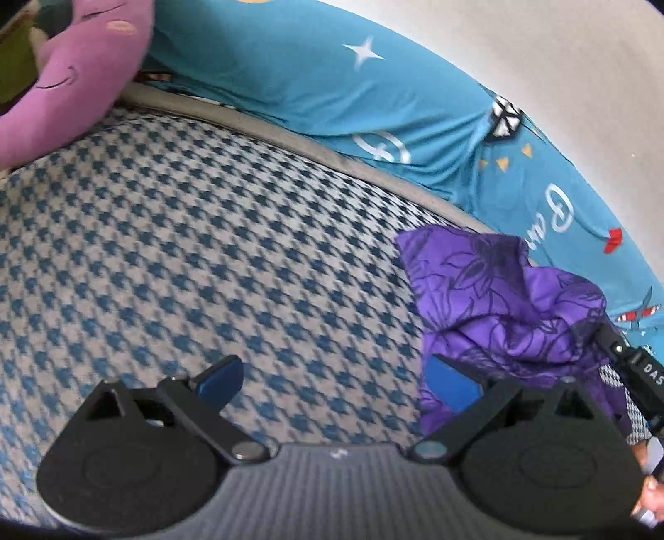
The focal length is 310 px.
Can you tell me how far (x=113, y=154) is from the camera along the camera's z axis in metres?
0.229

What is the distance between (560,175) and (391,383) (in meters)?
0.395

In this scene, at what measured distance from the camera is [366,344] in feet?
0.845

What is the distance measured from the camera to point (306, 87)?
0.321 m

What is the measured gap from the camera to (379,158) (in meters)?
0.371

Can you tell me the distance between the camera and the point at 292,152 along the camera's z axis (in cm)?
34.4

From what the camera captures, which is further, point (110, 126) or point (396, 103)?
point (396, 103)

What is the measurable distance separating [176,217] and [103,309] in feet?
0.336

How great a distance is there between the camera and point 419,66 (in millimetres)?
301

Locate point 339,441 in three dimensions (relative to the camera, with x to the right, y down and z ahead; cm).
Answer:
(0.0, 11.5, 20.9)

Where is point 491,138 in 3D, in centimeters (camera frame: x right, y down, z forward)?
(20.0, -19.2, 33.8)

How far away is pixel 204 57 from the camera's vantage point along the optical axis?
0.290 m

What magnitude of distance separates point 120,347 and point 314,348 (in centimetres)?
14.9

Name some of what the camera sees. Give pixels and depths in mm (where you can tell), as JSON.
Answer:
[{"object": "houndstooth bedcover", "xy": [199, 249], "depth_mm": 237}, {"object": "purple flowered garment", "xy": [498, 299]}, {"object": "pink plush toy", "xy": [79, 79]}]

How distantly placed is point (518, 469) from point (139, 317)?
0.232 meters

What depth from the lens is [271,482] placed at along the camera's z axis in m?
0.052

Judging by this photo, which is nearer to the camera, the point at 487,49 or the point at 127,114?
the point at 127,114
